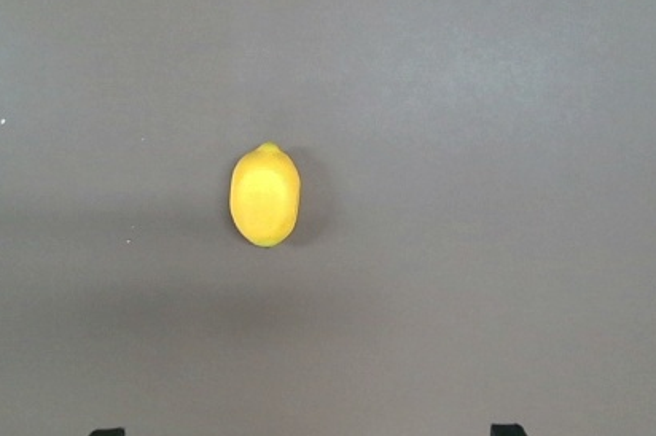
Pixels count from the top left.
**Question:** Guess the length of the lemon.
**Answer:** 9.1 cm

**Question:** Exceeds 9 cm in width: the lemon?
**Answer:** No

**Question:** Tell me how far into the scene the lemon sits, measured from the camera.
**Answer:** 53.1 cm

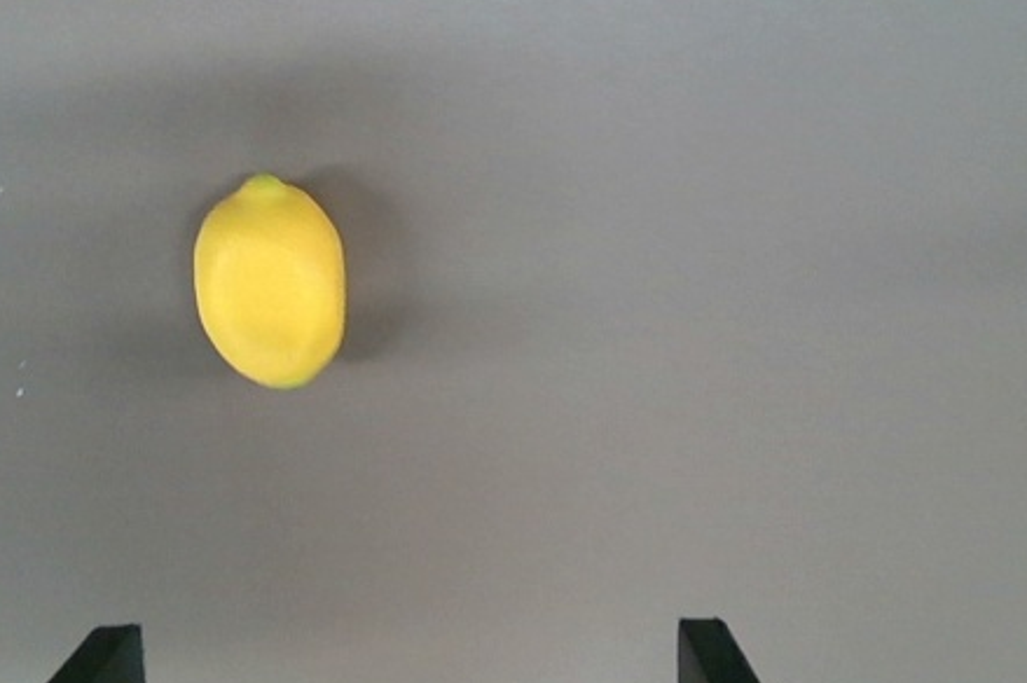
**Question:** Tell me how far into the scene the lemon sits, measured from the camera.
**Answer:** 36.5 cm

